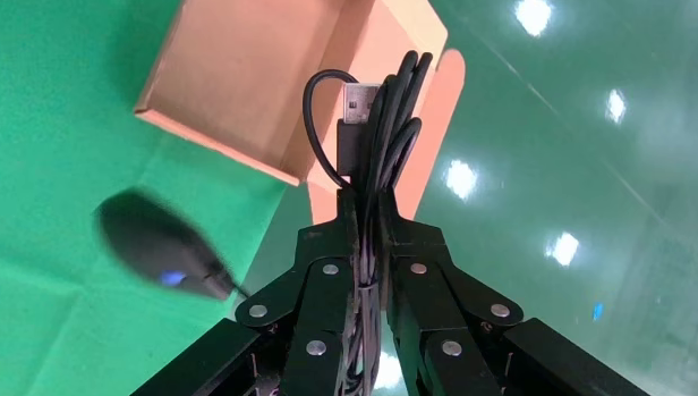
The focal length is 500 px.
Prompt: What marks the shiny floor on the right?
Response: Bright white spots of reflected light dot the floor.

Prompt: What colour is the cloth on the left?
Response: The cloth is green.

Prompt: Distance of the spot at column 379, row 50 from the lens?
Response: It's roughly 52.8 cm from the lens.

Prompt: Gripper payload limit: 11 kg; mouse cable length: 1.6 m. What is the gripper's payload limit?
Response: 11 kg

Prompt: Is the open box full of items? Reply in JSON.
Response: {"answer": "no"}

